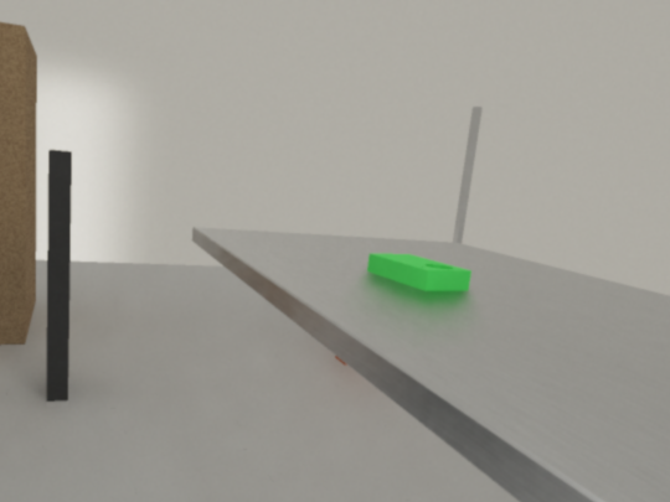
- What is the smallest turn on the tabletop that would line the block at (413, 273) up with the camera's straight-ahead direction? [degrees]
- around 32 deg
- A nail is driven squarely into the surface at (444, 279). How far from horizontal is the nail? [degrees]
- around 0 deg
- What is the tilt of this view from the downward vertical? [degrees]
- around 83 deg
